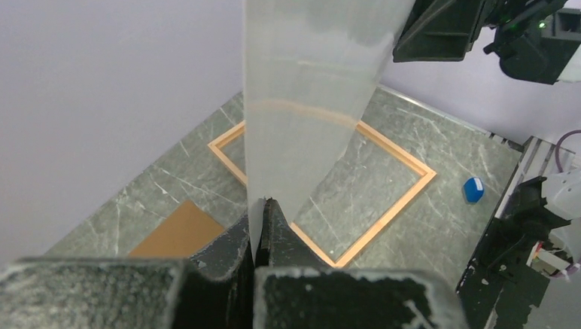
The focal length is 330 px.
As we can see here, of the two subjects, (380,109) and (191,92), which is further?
(380,109)

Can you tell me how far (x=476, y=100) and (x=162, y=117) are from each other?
2.579ft

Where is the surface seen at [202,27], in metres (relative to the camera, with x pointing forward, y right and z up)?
(0.729, -0.199, 0.311)

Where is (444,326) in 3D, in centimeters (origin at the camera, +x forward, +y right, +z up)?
(3.1, 1.4, -1.5)

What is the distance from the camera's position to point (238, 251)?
85mm

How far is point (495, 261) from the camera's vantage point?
628 mm

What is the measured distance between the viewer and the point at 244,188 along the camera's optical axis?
757 mm

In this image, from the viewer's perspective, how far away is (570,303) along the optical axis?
23.50 inches

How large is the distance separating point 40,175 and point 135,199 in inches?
7.88

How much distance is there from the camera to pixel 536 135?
814mm

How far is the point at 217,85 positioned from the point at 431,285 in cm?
88.4

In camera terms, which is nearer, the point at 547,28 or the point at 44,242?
the point at 547,28

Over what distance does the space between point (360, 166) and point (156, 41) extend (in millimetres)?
526

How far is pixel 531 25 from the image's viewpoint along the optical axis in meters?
0.35

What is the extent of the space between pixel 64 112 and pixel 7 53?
13.1 cm

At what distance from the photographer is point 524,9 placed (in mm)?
351

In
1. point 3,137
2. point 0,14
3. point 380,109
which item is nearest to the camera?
point 0,14

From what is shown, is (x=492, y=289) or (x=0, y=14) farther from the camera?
(x=492, y=289)

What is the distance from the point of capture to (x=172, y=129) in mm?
806

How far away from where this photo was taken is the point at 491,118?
2.802 ft

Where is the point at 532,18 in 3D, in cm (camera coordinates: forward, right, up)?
(34.7, 25.4, 15.3)

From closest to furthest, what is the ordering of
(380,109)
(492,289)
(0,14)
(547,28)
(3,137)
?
(547,28), (0,14), (3,137), (492,289), (380,109)

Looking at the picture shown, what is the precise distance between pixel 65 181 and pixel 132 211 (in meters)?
0.15
